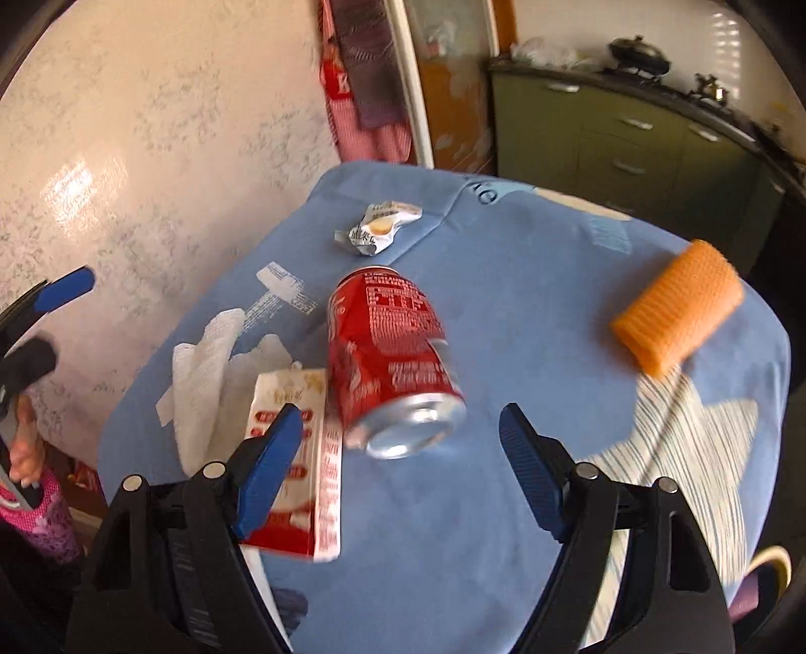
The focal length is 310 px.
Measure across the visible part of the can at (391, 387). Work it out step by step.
Physical size ≈ 11.6 cm
Edges: (357, 270), (411, 454)
Apparent size = √((411 - 357)² + (454 - 270)²) = 192 px
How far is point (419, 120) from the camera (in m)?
0.76
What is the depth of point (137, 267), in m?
0.56
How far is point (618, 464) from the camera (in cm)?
14.1
